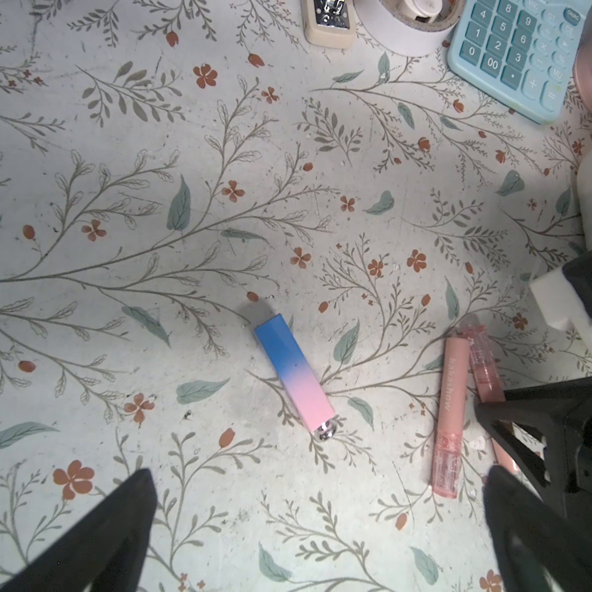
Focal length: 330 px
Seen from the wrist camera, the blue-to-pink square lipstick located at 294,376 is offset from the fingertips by 0.5 in to the left.
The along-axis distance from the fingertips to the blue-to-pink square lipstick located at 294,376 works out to 3.8 in.
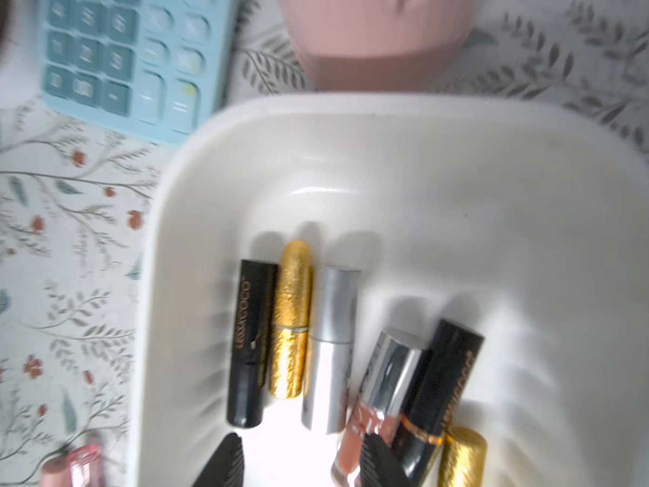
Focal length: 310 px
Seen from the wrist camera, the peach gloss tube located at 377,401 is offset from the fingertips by 1.2 in to the right.
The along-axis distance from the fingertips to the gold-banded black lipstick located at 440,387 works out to 1.5 in.
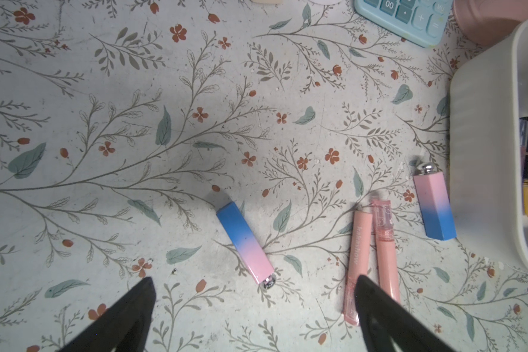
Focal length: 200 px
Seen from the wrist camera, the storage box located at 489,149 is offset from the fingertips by 9.3 in to the right.
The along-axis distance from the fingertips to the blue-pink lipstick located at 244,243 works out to 2.6 in.
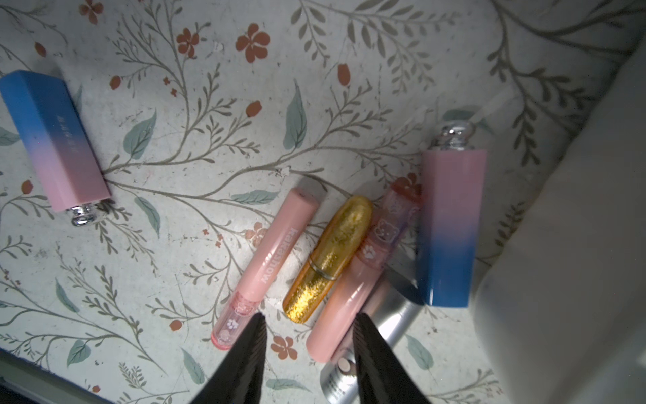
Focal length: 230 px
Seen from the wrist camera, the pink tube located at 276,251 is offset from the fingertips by 0.8 in to the left.
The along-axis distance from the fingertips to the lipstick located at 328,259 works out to 1.2 in.
